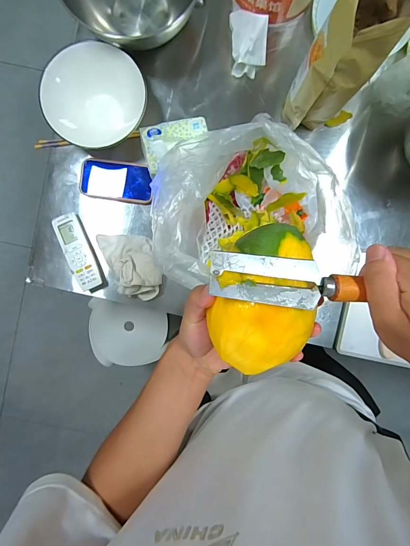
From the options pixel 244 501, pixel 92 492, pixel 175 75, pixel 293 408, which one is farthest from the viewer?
pixel 175 75

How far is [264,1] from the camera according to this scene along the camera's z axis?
23.44 inches

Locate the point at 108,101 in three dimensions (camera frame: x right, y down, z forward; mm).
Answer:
(-193, -344, 626)

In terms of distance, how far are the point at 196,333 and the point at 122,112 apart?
1.748 ft

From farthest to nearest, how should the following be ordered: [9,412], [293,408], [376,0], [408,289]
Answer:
[9,412] > [376,0] > [293,408] > [408,289]

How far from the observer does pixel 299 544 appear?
22.2cm

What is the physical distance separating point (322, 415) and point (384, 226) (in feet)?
1.500

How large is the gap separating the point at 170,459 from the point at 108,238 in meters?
0.439

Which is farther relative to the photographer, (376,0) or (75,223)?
(75,223)

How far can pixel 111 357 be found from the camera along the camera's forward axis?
1.015 metres

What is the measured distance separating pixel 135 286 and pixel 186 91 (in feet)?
1.379

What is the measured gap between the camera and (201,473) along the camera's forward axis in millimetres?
316

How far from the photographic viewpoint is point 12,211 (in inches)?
61.89

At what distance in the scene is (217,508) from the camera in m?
0.263

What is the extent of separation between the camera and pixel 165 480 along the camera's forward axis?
333mm

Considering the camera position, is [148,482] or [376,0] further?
[376,0]

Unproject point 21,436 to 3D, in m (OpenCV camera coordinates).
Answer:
(-0.931, 0.830, 1.585)

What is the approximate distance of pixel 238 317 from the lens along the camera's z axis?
0.873ft

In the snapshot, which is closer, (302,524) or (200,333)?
(302,524)

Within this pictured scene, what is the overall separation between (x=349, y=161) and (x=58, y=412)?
175.9 cm

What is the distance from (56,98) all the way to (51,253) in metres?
0.300

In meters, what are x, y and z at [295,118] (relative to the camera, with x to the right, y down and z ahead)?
(0.180, -0.307, 0.627)

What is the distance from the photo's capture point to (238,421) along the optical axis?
1.264ft
